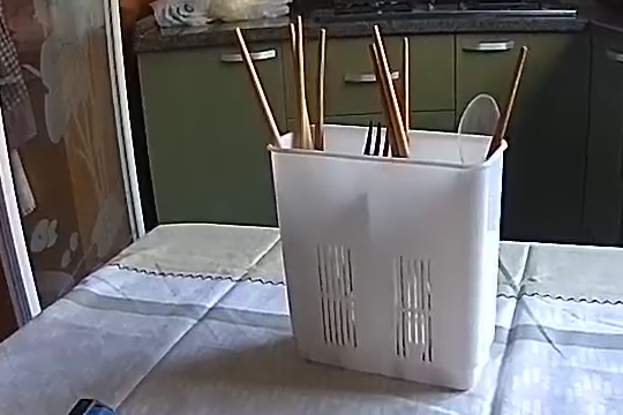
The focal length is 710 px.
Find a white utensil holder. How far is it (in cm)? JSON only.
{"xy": [388, 247], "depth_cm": 43.9}
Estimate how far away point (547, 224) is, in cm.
217.1
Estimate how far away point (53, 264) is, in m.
1.223
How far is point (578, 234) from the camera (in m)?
2.186
